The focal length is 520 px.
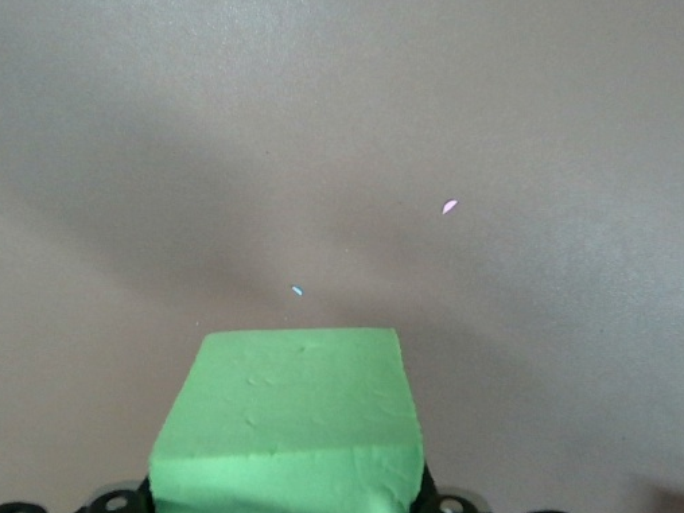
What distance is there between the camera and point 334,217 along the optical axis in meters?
0.274

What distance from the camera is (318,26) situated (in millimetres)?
251

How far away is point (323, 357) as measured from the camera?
14.6cm

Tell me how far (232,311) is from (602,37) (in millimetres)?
230

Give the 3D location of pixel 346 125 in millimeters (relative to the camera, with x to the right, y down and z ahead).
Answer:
(2, -65, 262)

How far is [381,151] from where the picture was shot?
0.264 metres

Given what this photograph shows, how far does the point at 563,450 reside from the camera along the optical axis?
30.5cm

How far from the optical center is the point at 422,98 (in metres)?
0.258

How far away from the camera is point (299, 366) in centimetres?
14.2

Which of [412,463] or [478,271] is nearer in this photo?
[412,463]

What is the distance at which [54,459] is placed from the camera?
1.038 feet

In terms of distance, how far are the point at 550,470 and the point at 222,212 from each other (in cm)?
24.3

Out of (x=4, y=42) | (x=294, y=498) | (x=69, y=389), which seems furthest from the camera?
(x=69, y=389)

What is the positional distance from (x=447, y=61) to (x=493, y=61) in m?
0.022

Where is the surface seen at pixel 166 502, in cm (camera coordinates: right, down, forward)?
(-3.9, 5.4, 11.2)

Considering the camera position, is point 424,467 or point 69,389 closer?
point 424,467

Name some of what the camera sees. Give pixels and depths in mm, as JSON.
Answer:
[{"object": "green block", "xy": [286, 463], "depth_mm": 110}]

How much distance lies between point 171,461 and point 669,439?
11.96 inches
